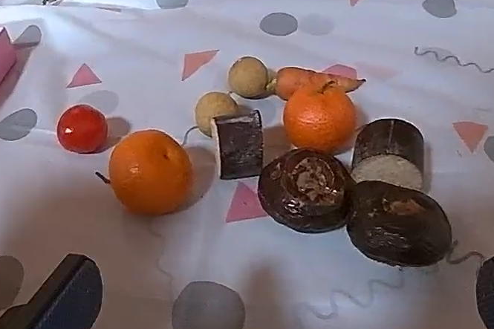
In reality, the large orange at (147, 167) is 0.039 meters wide.
